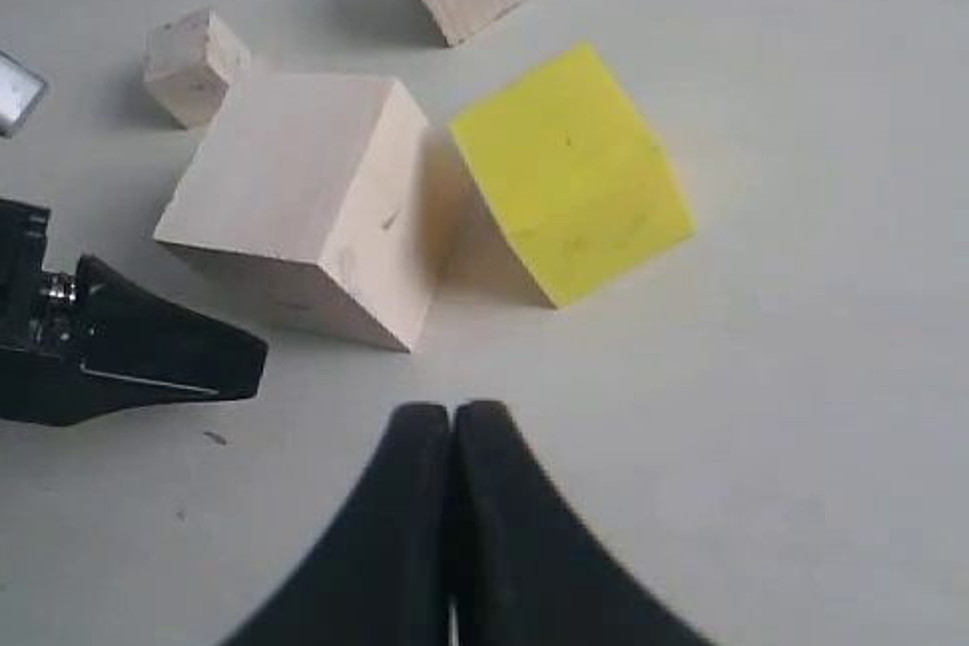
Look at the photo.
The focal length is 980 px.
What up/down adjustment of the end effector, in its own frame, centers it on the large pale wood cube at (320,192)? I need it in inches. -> Down by 1.8 in.
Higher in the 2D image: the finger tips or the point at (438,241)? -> The point at (438,241).
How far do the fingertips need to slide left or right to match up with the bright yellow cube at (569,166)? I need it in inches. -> Right by 1.8 in.
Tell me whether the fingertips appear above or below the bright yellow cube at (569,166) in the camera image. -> Below.
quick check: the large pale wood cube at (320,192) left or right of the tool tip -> Left.
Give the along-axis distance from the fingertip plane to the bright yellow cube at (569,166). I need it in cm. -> 22.1 cm.
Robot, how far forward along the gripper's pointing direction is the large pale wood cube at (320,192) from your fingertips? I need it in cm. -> 23.1 cm.
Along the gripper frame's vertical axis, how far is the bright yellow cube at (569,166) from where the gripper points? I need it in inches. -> Down by 1.3 in.
